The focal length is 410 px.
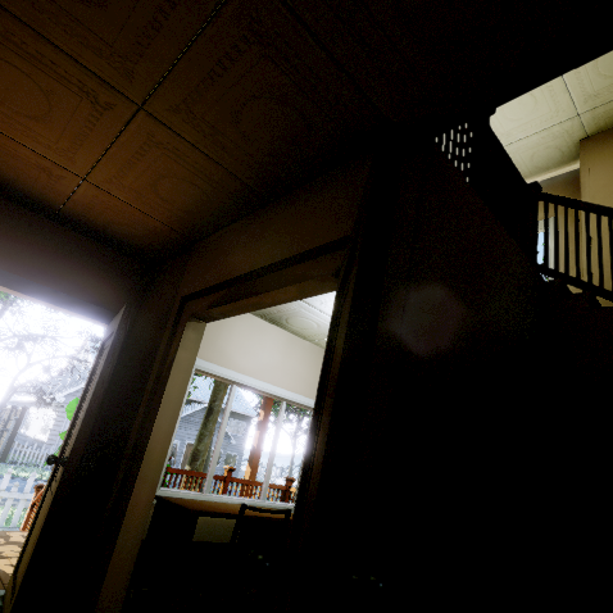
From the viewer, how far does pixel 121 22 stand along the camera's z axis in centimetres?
183

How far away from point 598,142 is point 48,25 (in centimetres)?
571

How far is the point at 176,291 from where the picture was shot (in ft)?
11.3

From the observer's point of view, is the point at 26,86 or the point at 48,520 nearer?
the point at 26,86

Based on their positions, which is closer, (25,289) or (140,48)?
(140,48)

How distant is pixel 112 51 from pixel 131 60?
0.08m

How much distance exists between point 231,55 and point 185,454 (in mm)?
34391

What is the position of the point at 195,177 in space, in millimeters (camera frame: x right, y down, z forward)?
(-692, -797, 2678)

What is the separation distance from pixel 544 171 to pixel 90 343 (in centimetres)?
3494

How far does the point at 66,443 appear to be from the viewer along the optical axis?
3.26 meters

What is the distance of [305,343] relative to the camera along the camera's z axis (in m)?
5.30

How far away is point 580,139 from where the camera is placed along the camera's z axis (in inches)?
206

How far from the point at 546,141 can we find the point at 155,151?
5093mm

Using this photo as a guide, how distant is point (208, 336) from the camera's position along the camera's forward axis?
439 centimetres

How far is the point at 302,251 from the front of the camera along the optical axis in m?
2.19

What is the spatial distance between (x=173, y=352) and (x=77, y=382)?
26.1 meters

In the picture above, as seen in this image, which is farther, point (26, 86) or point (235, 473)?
point (235, 473)

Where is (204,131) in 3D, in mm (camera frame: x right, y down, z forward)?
(-540, -925, 2292)

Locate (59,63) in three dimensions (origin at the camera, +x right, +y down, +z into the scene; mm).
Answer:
(-1169, -1145, 2099)

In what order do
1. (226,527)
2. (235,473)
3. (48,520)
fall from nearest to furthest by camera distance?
(48,520) < (226,527) < (235,473)

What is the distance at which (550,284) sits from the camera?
10.5 ft

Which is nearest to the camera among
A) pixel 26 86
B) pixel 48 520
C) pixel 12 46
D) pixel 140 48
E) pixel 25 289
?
pixel 140 48

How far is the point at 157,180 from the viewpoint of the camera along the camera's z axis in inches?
110
